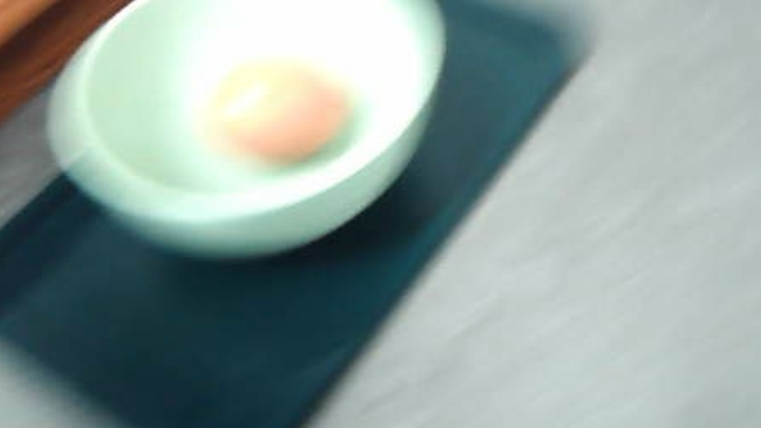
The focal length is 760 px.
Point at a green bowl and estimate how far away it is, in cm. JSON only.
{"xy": [333, 5], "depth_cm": 31.9}
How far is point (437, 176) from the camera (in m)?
0.333
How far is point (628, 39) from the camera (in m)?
0.381
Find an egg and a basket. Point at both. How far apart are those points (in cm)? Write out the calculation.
Egg: at (278, 110), depth: about 30.4 cm
Basket: at (14, 10), depth: about 31.4 cm
Gap across the image: about 11.7 cm
Depth gap = 31.4 - 30.4 = 1.0 cm
Straight-line distance = sqrt(gap across the image^2 + depth gap^2) = sqrt(11.7^2 + 1.0^2) = 11.7 cm
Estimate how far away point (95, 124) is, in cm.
28.8
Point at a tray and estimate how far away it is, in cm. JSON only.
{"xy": [210, 356], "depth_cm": 28.8}
